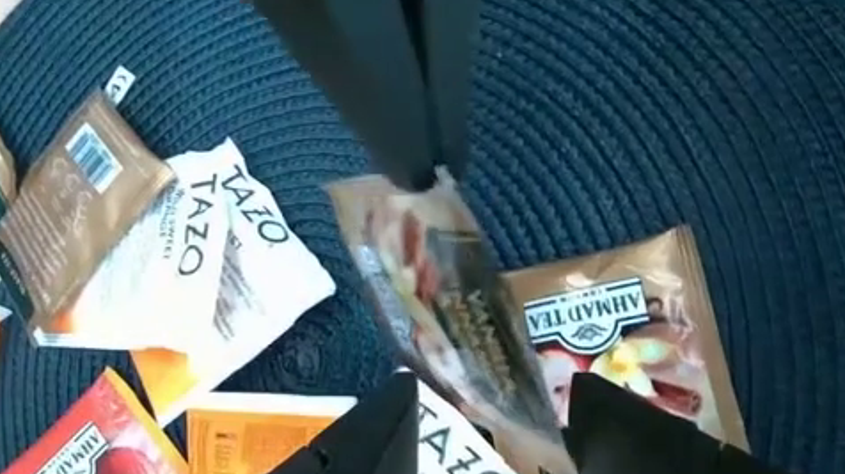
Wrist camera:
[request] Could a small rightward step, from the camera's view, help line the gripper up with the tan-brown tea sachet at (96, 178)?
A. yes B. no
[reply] B. no
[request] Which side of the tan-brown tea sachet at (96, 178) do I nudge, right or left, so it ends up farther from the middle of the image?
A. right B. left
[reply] A. right
